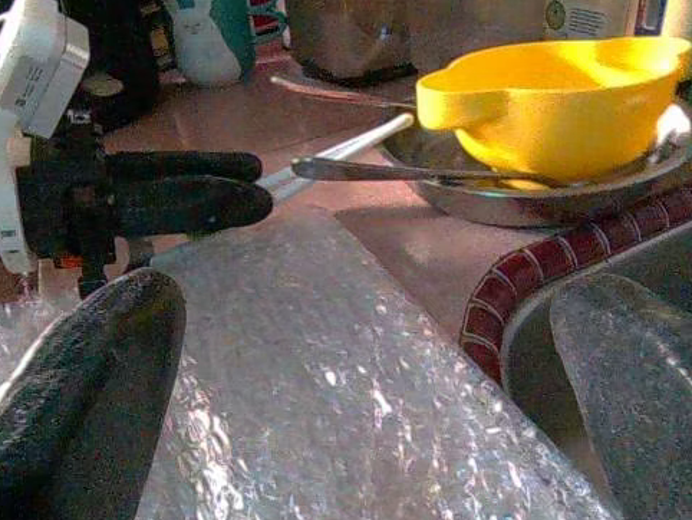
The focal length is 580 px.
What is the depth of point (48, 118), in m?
0.226
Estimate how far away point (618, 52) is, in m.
0.304
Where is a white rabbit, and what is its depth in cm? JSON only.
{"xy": [207, 61], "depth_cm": 50.8}
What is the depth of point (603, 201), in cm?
26.4
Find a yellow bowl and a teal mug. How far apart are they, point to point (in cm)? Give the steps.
Yellow bowl: at (557, 109), depth: about 24.9 cm
Teal mug: at (207, 2), depth: about 47.6 cm
Difference across the image: about 25.0 cm
Depth difference = 47.6 - 24.9 = 22.7 cm
Total distance = sqrt(difference across the image^2 + depth difference^2) = sqrt(25.0^2 + 22.7^2) = 33.8 cm
